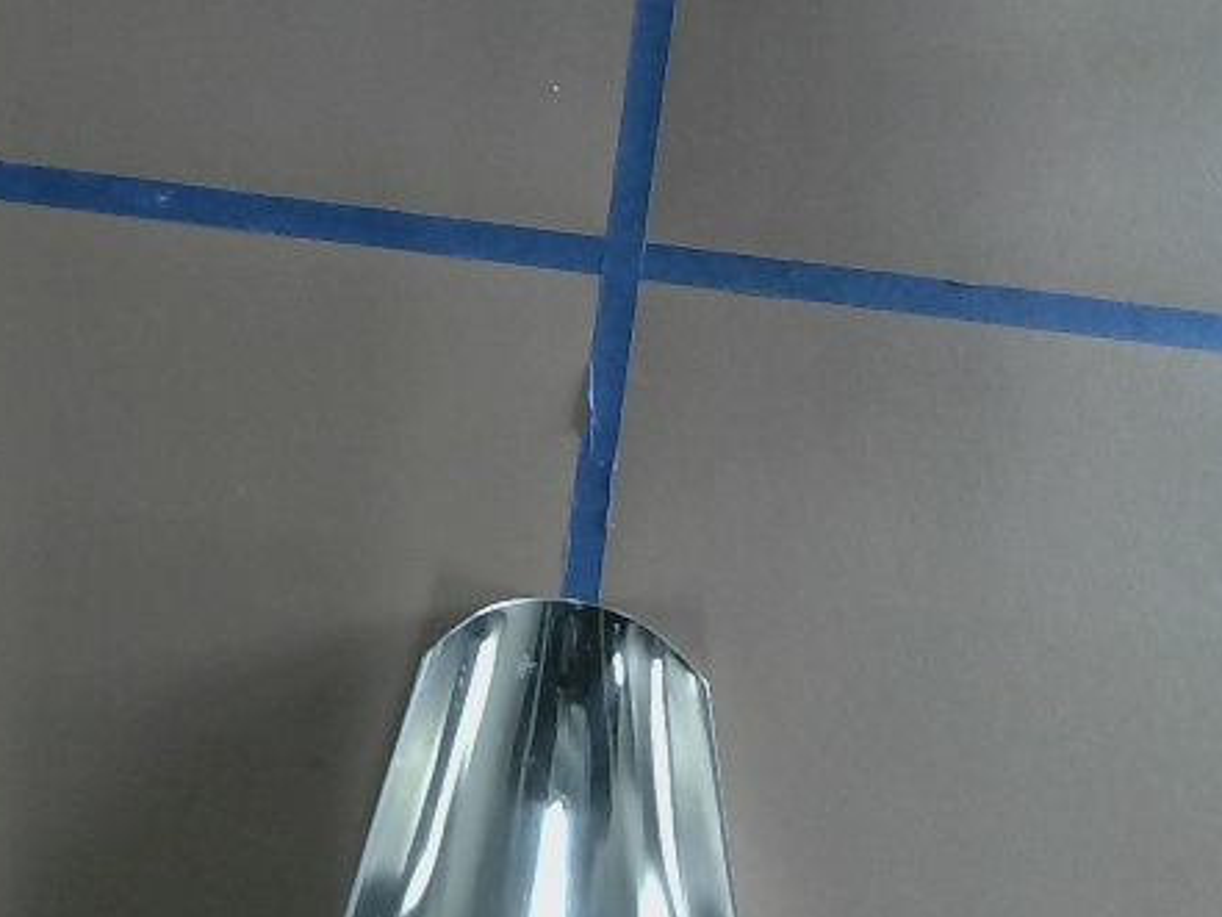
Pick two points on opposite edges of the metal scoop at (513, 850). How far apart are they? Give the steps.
Real span ≈ 8.8 cm
Endpoints: (364, 850), (724, 850)
Span in pixels = 724 − 364 = 360 px
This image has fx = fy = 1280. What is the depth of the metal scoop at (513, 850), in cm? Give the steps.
Depth = focal length × real span ÷ span in pixels = 1280 × 8.8 ÷ 360 = 31.3 cm
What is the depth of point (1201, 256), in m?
0.339
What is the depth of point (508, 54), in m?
0.330
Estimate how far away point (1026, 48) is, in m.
0.336
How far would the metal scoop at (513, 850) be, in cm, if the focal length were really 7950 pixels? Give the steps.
Depth = focal length × real span ÷ span in pixels = 7950 × 8.8 ÷ 360 = 194.3 cm
